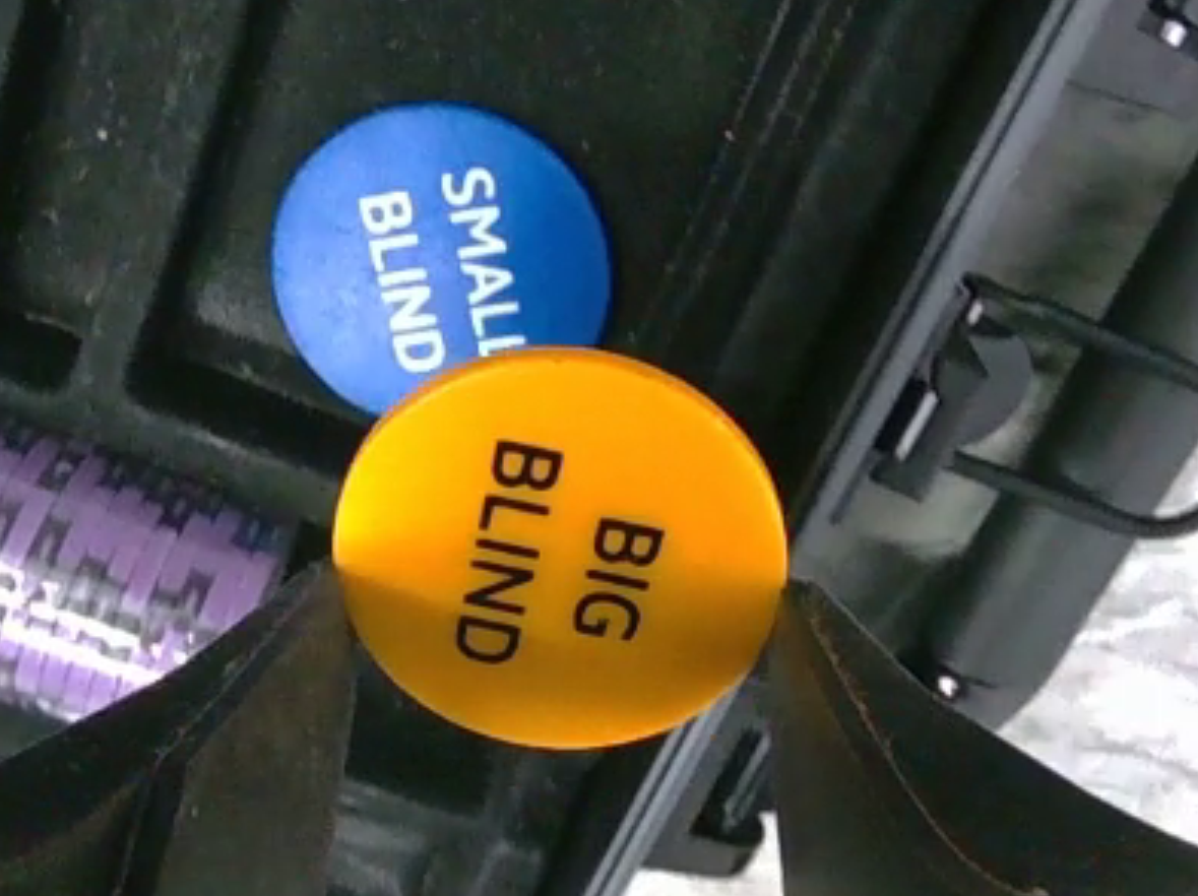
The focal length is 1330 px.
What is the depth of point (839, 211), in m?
0.152
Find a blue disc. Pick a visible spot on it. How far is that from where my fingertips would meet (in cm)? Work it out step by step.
Where the fingertips would meet: pixel (561, 602), depth ≈ 14.9 cm
Blue disc: pixel (440, 236), depth ≈ 18.1 cm
Forward = object depth − fingertip depth = 18.1 − 14.9 = 3.2 cm
Right of the fingertips ≈ -1.8 cm
Down from the fingertips ≈ -4.6 cm
Distance = √(forward² + right² + down²) = √(3.2² + (-1.8)² + (-4.6)²) = 5.9 cm
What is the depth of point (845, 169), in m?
0.150
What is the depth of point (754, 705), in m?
0.178
